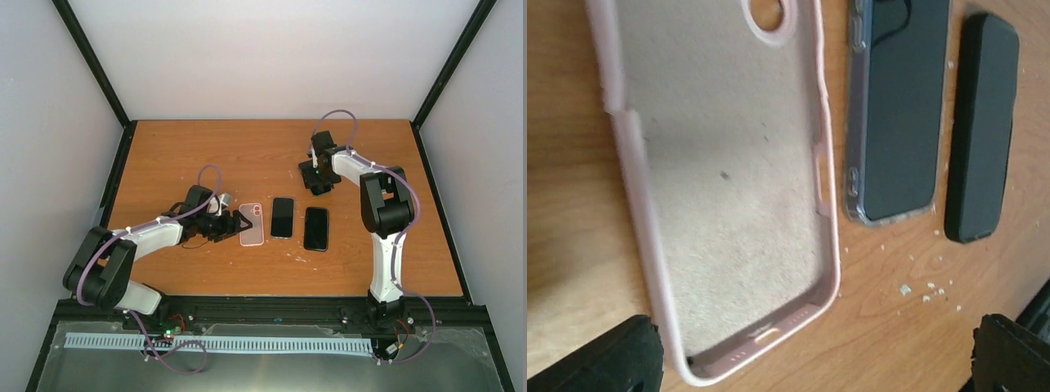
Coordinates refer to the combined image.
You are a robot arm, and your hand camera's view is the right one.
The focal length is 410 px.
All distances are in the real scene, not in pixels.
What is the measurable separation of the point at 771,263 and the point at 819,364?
0.07 metres

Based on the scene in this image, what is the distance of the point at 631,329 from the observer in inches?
3.35

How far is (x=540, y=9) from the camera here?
0.322 ft

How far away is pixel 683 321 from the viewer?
13.7cm

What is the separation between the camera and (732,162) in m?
0.14

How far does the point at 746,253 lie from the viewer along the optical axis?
152mm

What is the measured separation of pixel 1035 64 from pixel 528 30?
0.40 meters

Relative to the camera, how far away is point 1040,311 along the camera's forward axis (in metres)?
0.49

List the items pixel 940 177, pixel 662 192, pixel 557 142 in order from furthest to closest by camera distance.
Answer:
pixel 940 177
pixel 662 192
pixel 557 142

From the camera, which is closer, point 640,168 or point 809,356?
point 640,168

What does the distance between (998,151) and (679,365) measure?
25.8 cm

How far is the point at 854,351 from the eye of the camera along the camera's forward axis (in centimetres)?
21.1

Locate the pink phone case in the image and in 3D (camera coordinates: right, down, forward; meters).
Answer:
[721,147], at (-0.022, -0.016, 0.138)

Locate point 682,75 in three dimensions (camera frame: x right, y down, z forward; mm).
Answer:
(-32, -36, 125)

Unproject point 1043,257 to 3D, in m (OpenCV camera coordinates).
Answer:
(0.309, 0.075, 0.477)

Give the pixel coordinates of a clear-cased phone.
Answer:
(898, 85)

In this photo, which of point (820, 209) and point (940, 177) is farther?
point (940, 177)

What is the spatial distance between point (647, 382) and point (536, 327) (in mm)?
37

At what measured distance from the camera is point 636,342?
8.6 cm
